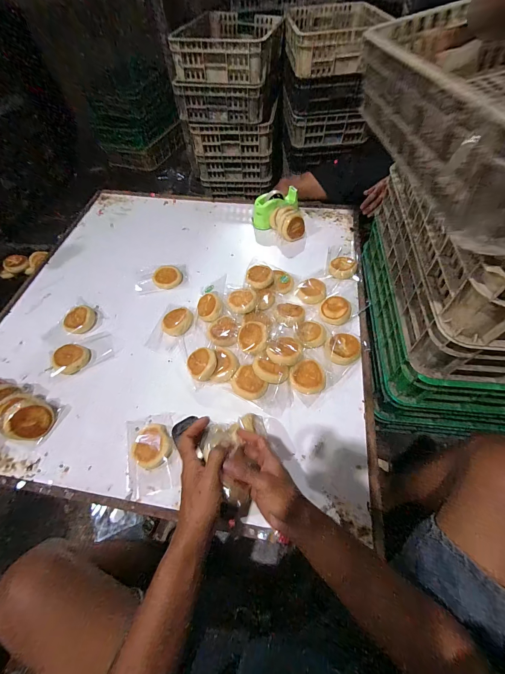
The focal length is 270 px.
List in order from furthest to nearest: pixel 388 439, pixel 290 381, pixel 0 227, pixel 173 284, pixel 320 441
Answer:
pixel 0 227 > pixel 173 284 > pixel 388 439 > pixel 290 381 > pixel 320 441

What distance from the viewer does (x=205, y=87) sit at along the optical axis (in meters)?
1.21

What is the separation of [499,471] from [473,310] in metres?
0.24

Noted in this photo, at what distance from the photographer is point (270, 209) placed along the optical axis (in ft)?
3.51

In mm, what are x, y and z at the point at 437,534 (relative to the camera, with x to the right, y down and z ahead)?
(279, 298, 408)

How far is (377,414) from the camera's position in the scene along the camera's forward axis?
79.3 cm

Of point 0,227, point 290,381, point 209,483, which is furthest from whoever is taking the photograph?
point 0,227

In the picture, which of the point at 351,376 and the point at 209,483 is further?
the point at 351,376

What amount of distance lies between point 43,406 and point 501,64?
1368mm

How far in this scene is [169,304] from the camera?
3.014 feet

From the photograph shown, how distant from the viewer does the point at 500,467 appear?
1.289 feet

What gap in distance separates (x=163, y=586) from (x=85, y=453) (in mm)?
485

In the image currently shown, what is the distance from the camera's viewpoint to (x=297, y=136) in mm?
1348

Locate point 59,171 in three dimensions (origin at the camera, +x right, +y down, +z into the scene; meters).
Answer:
(-1.013, -0.871, 1.424)

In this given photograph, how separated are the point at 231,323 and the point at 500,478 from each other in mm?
655

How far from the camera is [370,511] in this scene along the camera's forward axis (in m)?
0.57

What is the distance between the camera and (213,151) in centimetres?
140.4

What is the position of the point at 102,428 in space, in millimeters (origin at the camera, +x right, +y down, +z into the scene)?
(-397, 242, 718)

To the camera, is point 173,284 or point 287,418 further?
point 173,284

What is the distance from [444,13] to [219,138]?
104.9 cm

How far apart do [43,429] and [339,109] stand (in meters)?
1.69

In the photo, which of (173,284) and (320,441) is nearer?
(320,441)

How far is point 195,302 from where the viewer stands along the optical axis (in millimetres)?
931
